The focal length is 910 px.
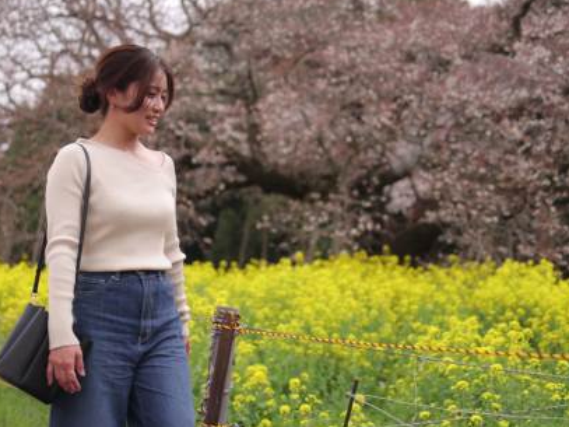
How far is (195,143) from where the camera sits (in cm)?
1607

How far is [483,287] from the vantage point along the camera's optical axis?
9.02m

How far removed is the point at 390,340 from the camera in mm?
7113

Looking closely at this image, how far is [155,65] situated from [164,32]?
45.6ft

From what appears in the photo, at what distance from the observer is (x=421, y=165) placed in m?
14.7

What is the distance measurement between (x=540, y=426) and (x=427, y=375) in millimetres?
1173

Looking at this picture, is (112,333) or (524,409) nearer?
(112,333)

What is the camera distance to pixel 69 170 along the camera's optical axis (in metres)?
2.60

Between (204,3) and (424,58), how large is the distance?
416cm

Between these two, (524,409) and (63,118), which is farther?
(63,118)

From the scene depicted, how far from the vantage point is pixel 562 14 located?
13.8 m

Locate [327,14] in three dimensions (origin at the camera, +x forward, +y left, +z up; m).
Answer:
(16.41, -0.77, 3.57)

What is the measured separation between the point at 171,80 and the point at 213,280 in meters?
8.04

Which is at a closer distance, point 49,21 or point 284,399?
point 284,399

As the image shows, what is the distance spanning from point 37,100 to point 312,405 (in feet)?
37.5

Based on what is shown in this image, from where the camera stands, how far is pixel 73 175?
8.52 feet

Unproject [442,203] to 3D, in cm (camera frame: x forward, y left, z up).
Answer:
(1329, -227, 14)

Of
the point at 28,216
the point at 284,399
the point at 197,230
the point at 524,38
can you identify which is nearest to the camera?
the point at 284,399

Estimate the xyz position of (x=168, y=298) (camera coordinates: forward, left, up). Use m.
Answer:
(2.76, 0.35, -0.26)

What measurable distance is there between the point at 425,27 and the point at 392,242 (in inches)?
146

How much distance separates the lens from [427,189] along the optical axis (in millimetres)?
14132

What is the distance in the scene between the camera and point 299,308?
7987mm

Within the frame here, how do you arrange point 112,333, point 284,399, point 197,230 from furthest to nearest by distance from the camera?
point 197,230, point 284,399, point 112,333
